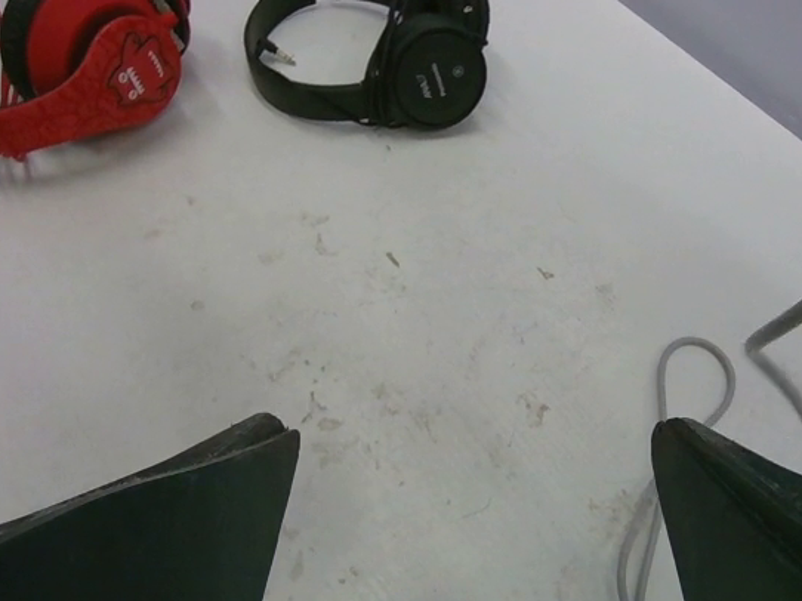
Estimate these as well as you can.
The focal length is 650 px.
With fingertips that can travel 0.81 meters in a straight line, would the gripper fail to reach the red-and-black headset at x=91, y=51?
=> nope
Which way along the image's horizontal axis does the small black headphones at x=422, y=88 need to go to meet the red-and-black headset at x=91, y=51? Reply with left or right.
=> left
If the gripper were moved 0.15 meters forward, would its fingertips pass beyond the small black headphones at x=422, y=88?
=> nope
